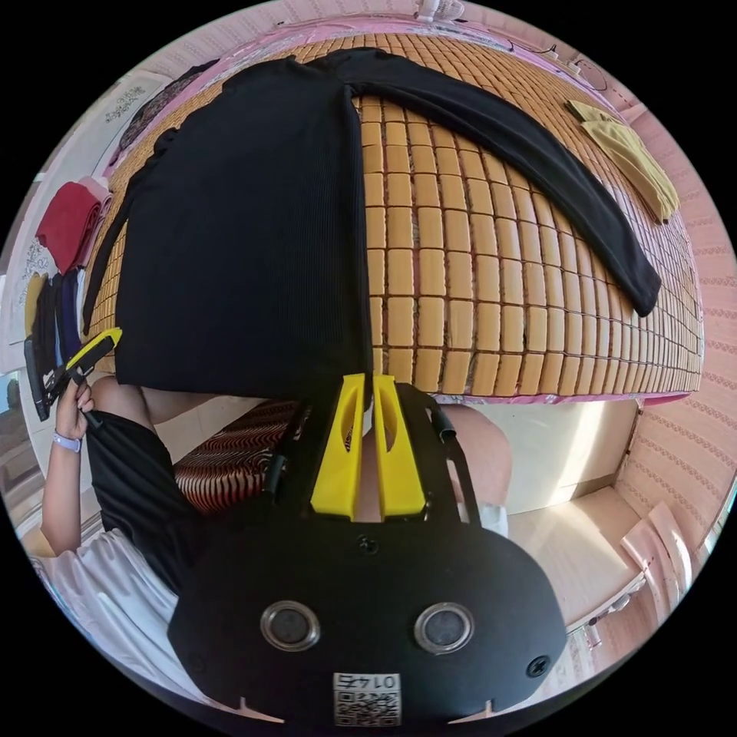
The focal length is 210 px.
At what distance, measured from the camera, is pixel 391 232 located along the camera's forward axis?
15.6 centimetres

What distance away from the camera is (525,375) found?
16.4cm

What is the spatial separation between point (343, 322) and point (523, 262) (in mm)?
172

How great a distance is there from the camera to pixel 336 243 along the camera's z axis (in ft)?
0.52

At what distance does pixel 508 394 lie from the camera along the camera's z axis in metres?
0.17

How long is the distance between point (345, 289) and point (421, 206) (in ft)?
0.33

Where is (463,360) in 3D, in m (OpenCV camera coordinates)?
(0.079, -0.013, 0.170)

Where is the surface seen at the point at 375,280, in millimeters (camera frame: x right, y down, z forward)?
(5, -77, 165)

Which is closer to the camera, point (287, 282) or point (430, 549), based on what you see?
point (430, 549)

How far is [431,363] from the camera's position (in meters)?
0.17

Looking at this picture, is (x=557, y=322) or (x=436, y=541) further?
(x=557, y=322)

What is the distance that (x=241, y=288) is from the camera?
0.17m

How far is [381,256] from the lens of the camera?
16.0 cm

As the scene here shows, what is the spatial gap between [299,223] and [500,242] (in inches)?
7.02

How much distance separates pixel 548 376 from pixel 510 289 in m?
0.09

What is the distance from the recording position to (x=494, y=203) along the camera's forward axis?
0.14 meters

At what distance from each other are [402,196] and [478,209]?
0.225 feet

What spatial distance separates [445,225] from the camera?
149 millimetres

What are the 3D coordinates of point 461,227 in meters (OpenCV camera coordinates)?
(0.078, -0.126, 0.147)

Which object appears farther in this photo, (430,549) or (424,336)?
(424,336)

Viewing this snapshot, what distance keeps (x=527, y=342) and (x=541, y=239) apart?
4.08 inches
